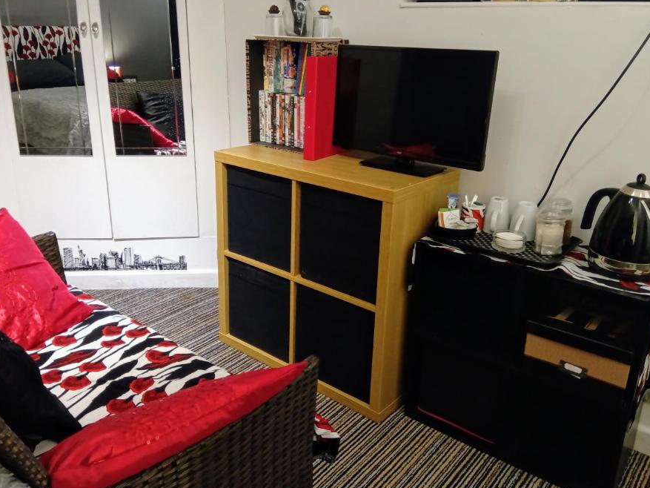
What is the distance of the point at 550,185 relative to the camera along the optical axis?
201 centimetres

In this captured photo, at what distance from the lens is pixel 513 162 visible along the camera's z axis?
208 cm

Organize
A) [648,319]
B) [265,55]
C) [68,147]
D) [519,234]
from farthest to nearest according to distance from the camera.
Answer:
[68,147], [265,55], [519,234], [648,319]

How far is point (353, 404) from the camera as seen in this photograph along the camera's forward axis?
2217mm

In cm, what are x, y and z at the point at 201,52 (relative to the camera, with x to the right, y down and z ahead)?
(-62, -97, 285)

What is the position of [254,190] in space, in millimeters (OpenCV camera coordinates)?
(-288, -220, 2308)

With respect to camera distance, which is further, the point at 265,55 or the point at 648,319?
the point at 265,55

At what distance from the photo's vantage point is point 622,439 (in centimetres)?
172

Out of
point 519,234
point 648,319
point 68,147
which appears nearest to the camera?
point 648,319

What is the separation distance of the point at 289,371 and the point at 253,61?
1607 millimetres

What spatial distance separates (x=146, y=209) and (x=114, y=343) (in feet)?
4.68

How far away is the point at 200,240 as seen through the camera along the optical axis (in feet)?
10.4

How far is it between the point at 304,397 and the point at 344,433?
868 millimetres

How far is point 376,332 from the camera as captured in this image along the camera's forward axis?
2.05 metres

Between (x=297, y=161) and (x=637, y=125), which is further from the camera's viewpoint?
(x=297, y=161)

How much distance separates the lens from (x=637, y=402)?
1790 millimetres

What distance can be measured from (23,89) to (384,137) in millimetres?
1942

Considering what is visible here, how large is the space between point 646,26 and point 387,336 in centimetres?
129

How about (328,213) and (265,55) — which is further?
(265,55)

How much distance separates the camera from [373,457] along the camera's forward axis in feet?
6.55

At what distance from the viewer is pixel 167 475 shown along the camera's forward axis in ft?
3.43

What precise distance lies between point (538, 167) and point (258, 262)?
116cm

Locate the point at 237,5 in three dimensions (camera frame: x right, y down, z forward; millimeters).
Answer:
(-425, -1158, 2727)
